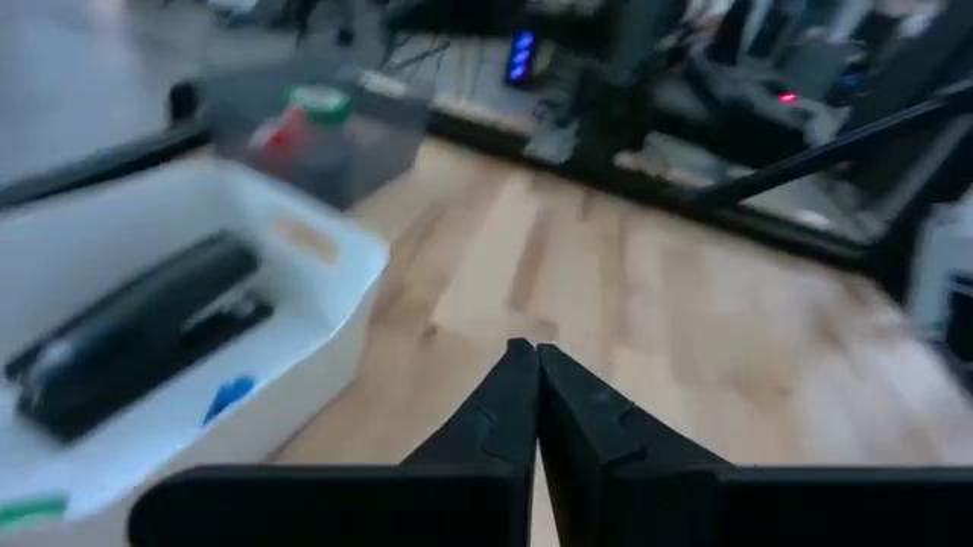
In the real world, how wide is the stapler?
5.0cm.
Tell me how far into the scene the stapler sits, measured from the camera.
24.9cm.
